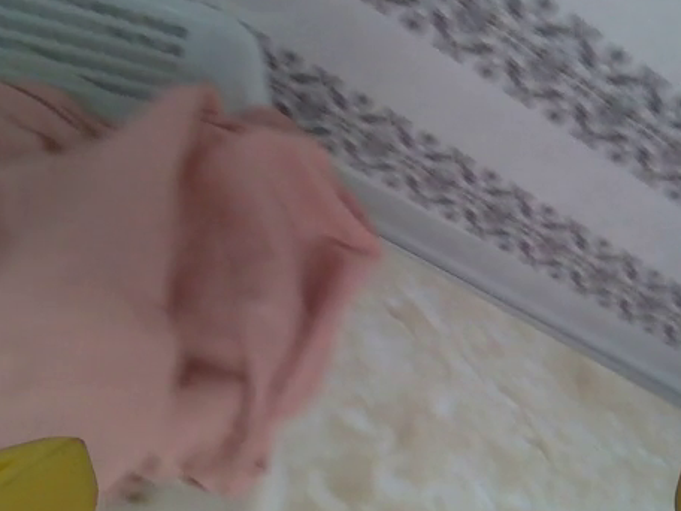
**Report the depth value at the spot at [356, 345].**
452 millimetres

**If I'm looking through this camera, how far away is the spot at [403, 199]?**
507 millimetres

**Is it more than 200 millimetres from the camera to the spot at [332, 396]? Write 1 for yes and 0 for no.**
1

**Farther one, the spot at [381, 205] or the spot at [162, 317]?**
The spot at [381, 205]

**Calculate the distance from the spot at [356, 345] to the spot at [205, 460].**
229 millimetres

